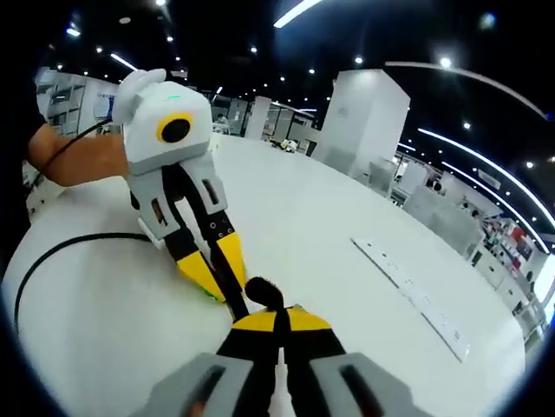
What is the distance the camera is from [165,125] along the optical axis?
0.09m

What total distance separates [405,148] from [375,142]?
375.4 cm

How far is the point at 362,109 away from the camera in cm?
219.4

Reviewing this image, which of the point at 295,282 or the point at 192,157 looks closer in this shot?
the point at 192,157

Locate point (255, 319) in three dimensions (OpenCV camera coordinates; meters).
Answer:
(-0.013, 0.054, 0.089)

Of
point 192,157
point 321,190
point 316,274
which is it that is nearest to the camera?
point 192,157

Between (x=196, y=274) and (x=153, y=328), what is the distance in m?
0.06

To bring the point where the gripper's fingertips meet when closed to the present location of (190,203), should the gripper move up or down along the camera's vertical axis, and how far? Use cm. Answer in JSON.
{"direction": "up", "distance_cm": 7.1}

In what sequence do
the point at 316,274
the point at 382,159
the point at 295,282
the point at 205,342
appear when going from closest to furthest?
the point at 205,342, the point at 295,282, the point at 316,274, the point at 382,159

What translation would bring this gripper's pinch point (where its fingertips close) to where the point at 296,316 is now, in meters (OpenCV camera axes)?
(-0.002, -0.002, -0.036)

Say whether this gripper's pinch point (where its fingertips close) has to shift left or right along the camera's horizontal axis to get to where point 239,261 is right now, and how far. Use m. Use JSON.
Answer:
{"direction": "left", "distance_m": 0.044}

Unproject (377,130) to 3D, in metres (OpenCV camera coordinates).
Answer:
(1.518, -1.389, 2.289)

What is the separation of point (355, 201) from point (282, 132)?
6.30 metres

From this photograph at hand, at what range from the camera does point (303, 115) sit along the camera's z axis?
5567 mm

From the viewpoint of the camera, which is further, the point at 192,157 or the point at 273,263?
the point at 273,263

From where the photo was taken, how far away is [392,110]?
2.18m

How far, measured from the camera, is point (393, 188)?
2.06 meters

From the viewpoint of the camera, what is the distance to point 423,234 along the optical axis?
518mm

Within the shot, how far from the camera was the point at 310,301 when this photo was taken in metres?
0.17

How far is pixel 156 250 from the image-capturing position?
0.16 meters

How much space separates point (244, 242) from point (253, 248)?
1.3 centimetres

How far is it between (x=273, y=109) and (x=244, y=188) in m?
6.86

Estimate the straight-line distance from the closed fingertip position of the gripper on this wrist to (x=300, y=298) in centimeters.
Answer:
4.5

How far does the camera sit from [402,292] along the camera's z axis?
0.20 m

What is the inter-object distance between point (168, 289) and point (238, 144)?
1.03m

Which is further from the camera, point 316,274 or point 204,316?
point 316,274

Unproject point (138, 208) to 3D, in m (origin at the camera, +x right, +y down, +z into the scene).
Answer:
(-0.117, -0.010, 0.118)
